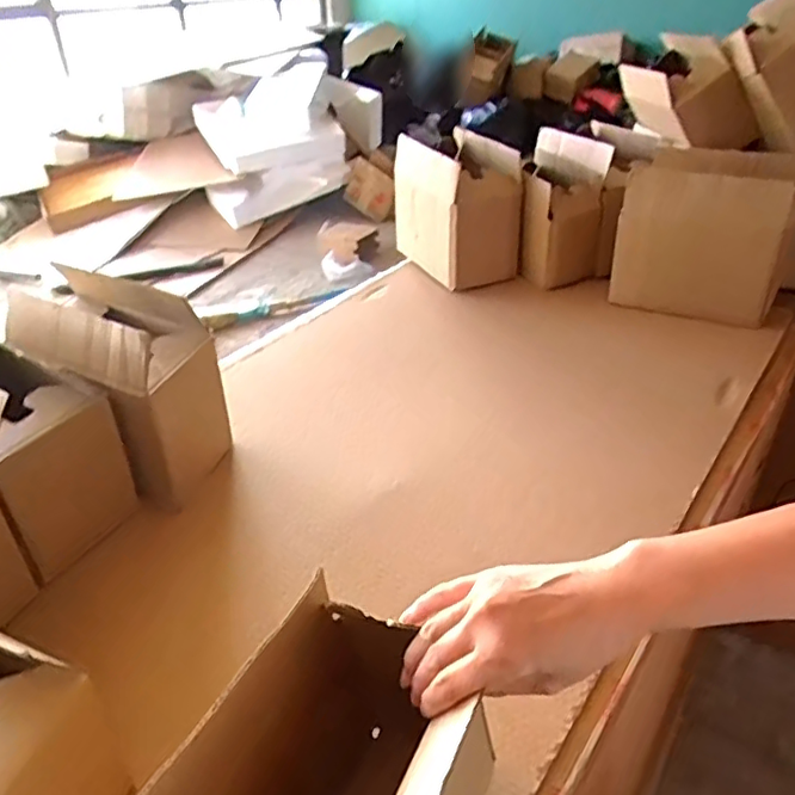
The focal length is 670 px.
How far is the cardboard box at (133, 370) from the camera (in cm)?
78.6
